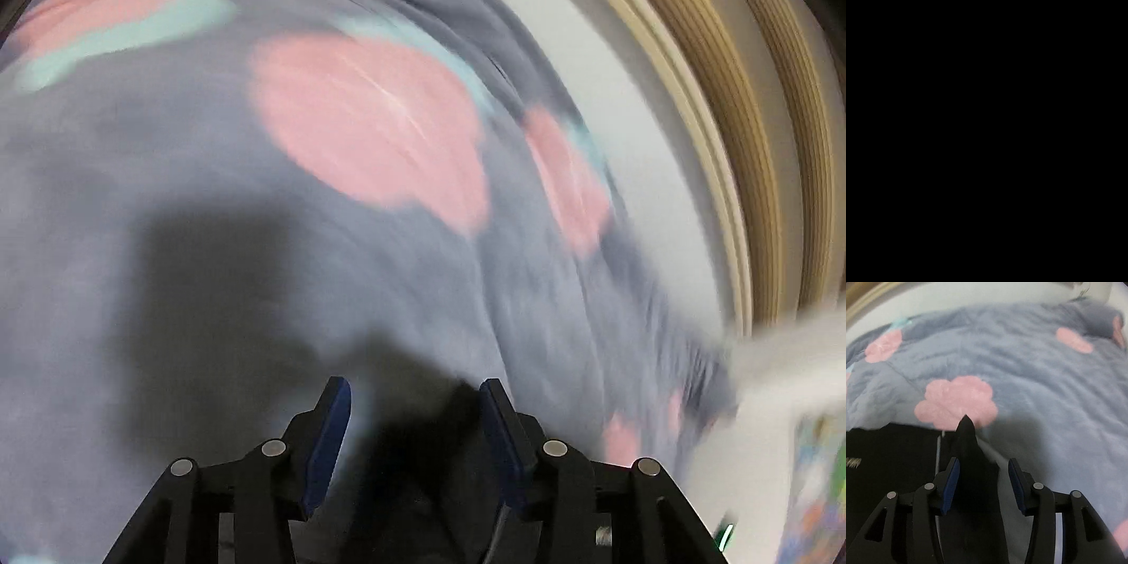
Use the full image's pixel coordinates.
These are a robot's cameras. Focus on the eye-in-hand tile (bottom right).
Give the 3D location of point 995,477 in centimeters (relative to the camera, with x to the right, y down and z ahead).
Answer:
(1.1, 6.8, 15.7)

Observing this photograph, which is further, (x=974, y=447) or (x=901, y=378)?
(x=901, y=378)

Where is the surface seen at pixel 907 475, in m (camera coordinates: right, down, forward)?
(-0.111, 0.074, 0.153)

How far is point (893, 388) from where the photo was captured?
24.6cm

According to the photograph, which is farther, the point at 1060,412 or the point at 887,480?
the point at 1060,412

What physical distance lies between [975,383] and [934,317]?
1.216ft

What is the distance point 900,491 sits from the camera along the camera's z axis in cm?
14.0

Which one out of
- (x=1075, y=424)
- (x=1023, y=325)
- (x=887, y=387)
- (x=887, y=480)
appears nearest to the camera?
(x=887, y=480)

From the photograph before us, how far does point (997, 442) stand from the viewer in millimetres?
190

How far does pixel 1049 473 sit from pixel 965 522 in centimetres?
13.1

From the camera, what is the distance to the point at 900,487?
5.63 inches

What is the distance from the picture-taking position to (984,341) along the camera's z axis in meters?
0.285

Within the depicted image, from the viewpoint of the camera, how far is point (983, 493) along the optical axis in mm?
138

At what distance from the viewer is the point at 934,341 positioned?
30.9cm

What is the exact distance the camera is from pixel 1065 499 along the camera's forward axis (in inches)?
2.65

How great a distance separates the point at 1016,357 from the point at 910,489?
30.5 cm

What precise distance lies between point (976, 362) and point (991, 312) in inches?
10.77
